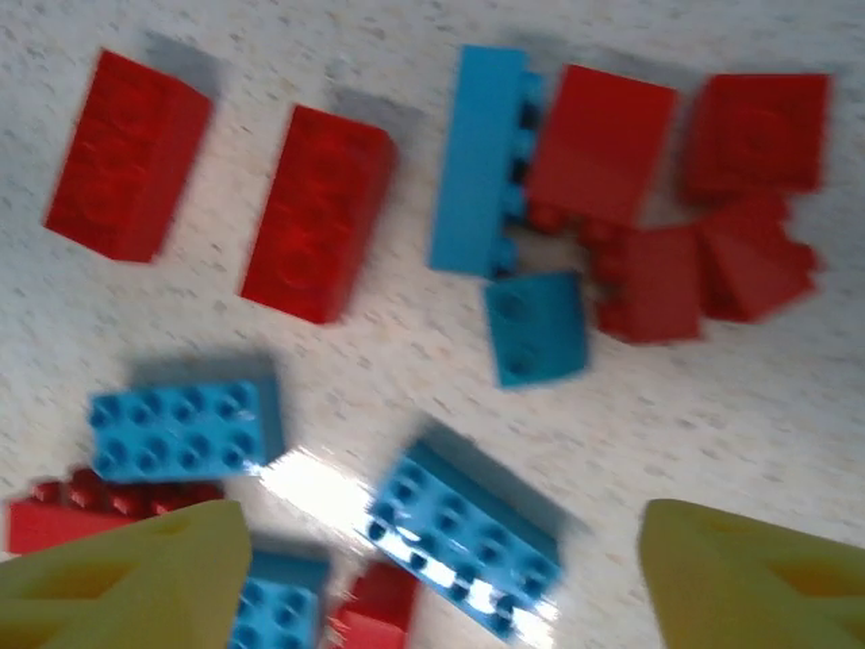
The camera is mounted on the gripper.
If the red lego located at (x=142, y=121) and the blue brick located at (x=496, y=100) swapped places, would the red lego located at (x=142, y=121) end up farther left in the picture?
no
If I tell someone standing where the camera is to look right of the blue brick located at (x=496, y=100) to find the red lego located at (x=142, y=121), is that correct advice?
no
